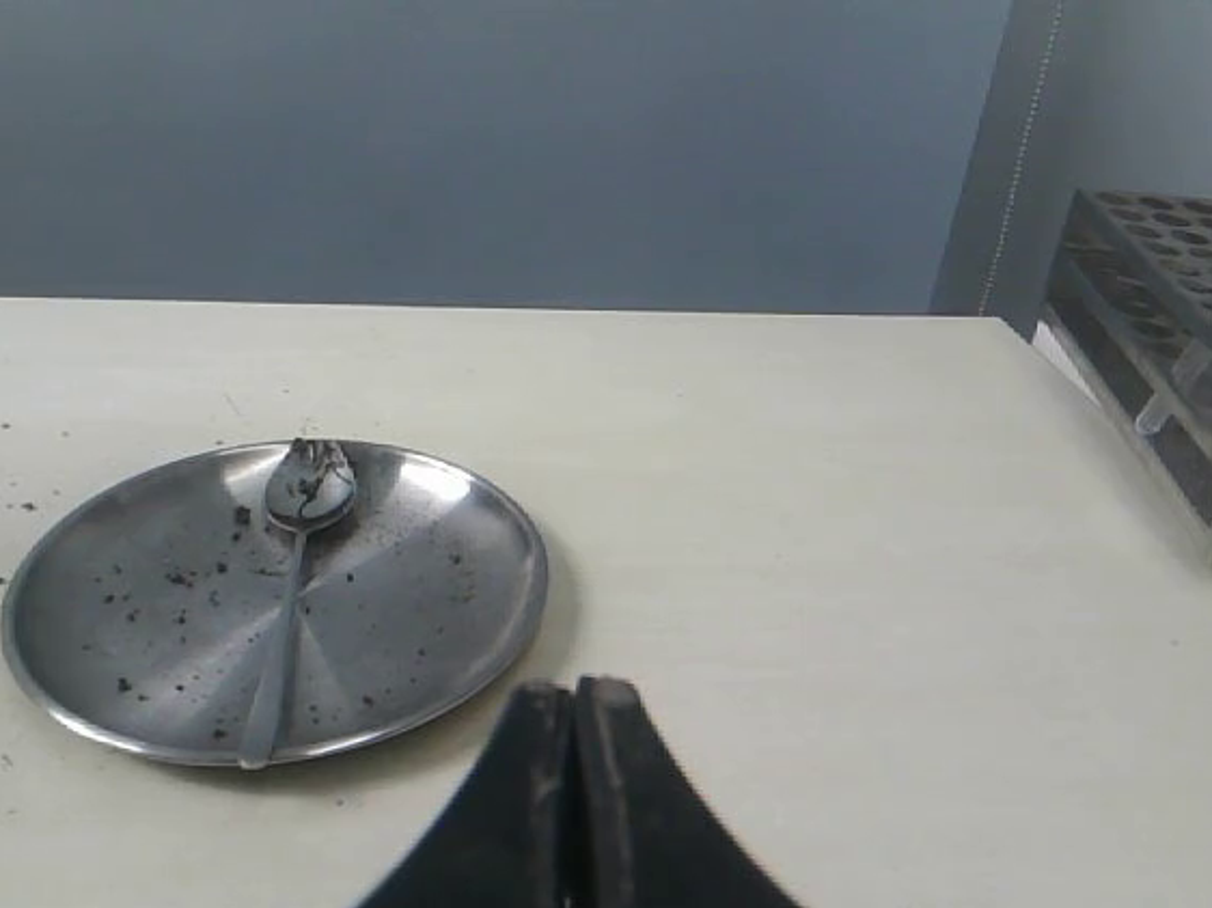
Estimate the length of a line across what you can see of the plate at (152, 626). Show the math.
Actual span ≈ 19.9 cm
Edge pixels: (4, 656), (543, 548)
Span in the image = sqrt((543 - 4)^2 + (656 - 548)^2) = 550 px
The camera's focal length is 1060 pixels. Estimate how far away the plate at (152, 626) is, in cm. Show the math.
Distance = focal length * actual span / span in the image = 1060 * 19.9 / 550 = 38.4 cm
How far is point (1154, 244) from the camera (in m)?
0.59
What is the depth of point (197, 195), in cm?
89.1
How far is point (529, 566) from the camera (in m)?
0.43
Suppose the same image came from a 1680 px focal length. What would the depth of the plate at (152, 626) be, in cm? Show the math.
Distance = focal length * actual span / span in the image = 1680 * 19.9 / 550 = 60.8 cm
